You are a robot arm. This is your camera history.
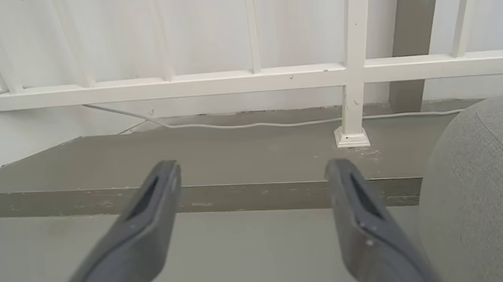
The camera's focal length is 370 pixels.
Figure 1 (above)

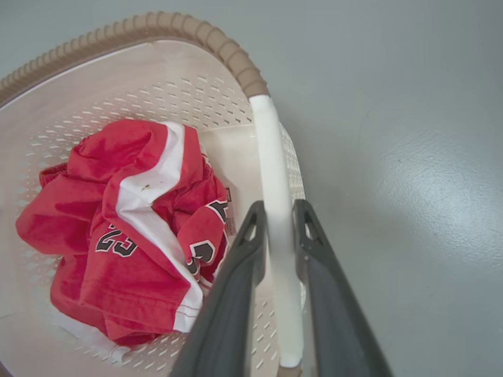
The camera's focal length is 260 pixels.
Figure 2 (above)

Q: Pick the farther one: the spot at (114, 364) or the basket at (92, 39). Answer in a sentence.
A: It would be the spot at (114, 364).
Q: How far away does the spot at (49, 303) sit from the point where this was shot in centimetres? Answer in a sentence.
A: Its depth is about 23.7 cm.
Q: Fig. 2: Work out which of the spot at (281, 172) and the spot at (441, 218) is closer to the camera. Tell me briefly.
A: the spot at (281, 172)
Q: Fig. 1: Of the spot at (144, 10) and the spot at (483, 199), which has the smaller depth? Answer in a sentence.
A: The spot at (483, 199) sits closer.
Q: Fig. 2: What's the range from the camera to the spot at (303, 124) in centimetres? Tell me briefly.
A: Roughly 23.6 cm.
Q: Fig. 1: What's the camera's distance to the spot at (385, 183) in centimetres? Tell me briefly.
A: 74.5 cm or so.
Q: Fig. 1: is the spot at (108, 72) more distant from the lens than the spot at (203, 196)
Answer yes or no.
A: Yes
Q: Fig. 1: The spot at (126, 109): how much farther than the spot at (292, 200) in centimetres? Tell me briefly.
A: 23.2 cm farther.
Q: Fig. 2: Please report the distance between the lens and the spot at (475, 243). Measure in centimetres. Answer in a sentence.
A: The camera is 18.5 cm from the spot at (475, 243).
